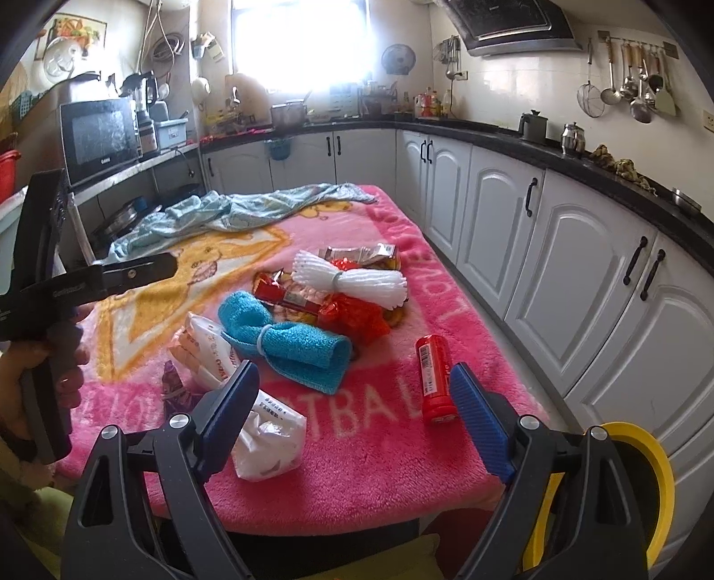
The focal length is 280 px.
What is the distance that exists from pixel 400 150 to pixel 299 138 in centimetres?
64.8

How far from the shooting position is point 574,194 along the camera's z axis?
511mm

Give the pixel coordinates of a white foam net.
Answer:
(352, 281)

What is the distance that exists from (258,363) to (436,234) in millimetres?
1324

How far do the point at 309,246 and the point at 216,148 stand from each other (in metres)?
1.444

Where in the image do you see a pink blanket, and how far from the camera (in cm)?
[383, 446], 20.2 cm

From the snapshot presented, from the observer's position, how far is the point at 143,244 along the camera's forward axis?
1.792 ft

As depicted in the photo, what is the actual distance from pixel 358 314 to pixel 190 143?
5.459 ft

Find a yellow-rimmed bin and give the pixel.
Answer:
(642, 486)

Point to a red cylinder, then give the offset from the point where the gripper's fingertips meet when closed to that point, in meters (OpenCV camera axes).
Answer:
(435, 379), offset (0.070, 0.039, 0.098)

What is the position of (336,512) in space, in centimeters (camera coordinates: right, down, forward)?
(-1.3, 16.4, 15.7)

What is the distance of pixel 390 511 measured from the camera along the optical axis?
0.158 metres

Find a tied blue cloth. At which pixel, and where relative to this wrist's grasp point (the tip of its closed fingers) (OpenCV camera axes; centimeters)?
(290, 348), offset (-6.3, 1.5, 12.6)

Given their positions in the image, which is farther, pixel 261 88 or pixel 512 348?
pixel 261 88

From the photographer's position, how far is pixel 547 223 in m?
0.645

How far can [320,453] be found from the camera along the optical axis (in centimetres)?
19.9

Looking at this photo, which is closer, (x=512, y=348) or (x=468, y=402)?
(x=468, y=402)

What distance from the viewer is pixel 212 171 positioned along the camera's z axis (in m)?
1.446

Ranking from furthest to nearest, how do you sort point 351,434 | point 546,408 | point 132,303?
point 546,408 > point 132,303 > point 351,434

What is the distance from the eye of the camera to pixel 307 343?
0.253 meters

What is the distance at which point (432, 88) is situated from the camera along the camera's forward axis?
5.791ft

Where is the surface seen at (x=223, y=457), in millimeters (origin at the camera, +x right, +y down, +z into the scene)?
(-42, 52, 69)

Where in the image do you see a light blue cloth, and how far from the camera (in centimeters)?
(232, 209), 58.1 centimeters
